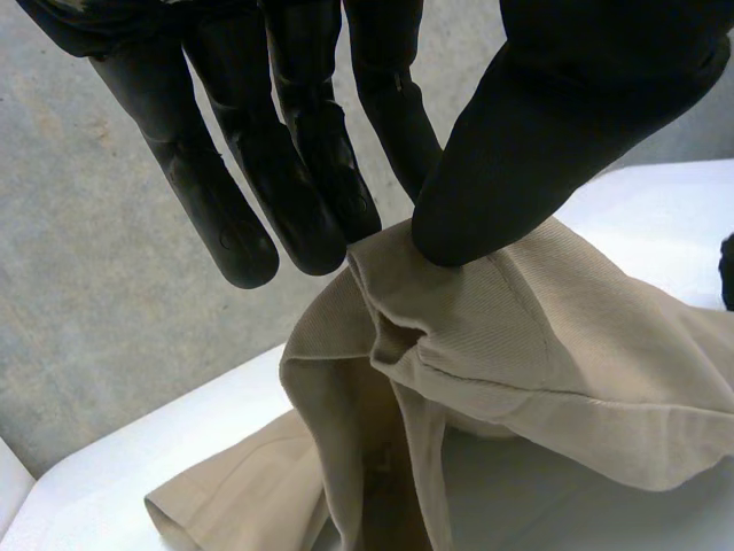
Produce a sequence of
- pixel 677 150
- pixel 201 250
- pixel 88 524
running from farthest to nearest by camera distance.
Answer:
pixel 677 150, pixel 201 250, pixel 88 524

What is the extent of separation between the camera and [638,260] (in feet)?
1.841

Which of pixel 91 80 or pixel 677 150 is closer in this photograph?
pixel 91 80

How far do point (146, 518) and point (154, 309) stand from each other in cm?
32.0

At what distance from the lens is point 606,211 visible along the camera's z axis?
753mm

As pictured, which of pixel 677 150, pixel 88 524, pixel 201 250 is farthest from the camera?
pixel 677 150

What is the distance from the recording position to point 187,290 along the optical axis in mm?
712

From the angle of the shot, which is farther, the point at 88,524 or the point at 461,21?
the point at 461,21

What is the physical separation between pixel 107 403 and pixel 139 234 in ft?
0.887

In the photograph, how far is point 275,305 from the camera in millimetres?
767

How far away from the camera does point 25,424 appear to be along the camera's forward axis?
66.5cm

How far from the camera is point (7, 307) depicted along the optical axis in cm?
63.2

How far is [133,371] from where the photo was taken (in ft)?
2.310

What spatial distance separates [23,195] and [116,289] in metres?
0.173

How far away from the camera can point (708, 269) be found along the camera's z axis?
1.594ft

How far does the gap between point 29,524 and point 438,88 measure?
88.2 cm

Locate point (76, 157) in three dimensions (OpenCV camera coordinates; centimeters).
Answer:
(-41.2, -17.1, 63.0)

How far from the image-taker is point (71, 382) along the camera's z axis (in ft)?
2.220

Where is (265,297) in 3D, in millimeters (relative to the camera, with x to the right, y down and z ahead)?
(-173, 31, 758)

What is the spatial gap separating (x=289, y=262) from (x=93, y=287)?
0.295 meters

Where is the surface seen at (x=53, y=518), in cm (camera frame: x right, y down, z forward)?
(-38.8, 29.5, 55.1)

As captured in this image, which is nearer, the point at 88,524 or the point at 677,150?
the point at 88,524

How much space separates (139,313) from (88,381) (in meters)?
0.127
